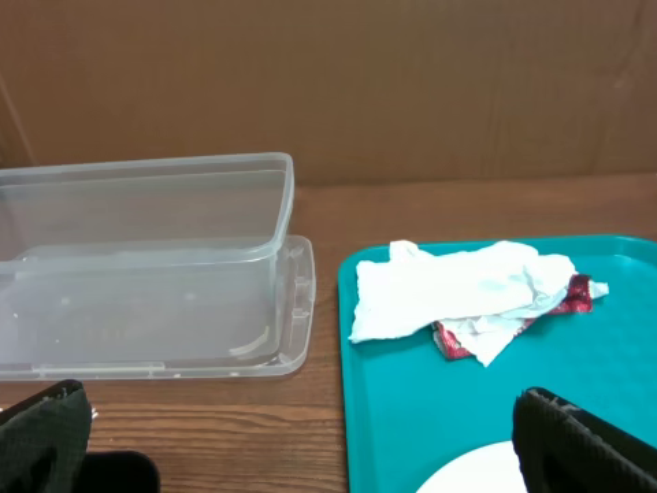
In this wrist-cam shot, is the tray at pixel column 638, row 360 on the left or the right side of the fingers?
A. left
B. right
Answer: B. right
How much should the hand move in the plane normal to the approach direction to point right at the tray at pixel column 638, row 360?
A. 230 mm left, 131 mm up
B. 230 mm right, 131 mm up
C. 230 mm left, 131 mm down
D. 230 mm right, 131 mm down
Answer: D. 230 mm right, 131 mm down
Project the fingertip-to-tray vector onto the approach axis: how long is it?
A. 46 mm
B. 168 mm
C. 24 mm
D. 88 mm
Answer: B. 168 mm
